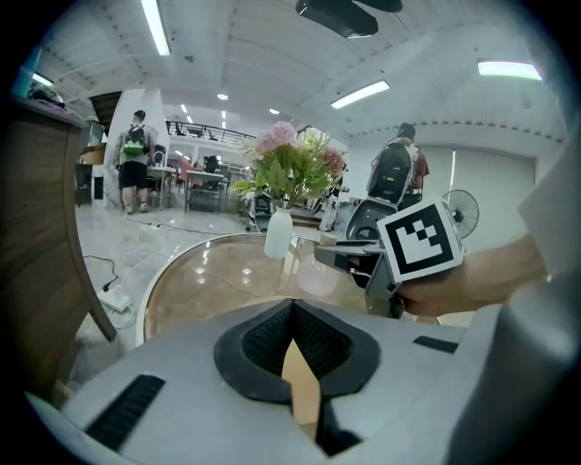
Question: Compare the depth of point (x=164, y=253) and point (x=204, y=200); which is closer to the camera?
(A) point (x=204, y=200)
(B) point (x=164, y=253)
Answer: B

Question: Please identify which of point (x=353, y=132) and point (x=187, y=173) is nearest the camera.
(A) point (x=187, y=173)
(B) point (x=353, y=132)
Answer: A

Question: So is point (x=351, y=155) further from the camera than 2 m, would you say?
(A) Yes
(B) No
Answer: A

